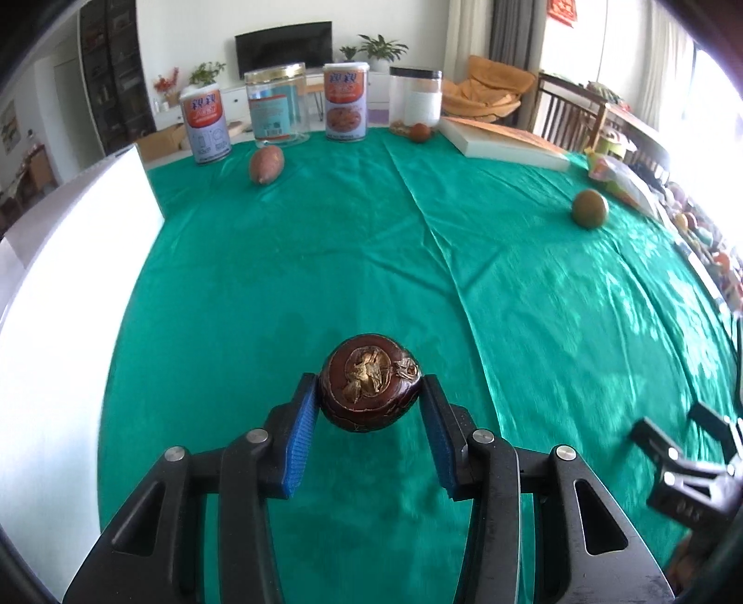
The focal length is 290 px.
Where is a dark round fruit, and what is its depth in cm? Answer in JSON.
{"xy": [370, 378], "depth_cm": 10.4}
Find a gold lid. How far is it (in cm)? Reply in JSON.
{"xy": [261, 76], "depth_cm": 28.0}
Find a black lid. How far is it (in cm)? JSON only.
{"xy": [406, 72], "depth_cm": 31.5}
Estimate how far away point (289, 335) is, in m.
0.17
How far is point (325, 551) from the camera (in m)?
0.10
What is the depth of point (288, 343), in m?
0.17
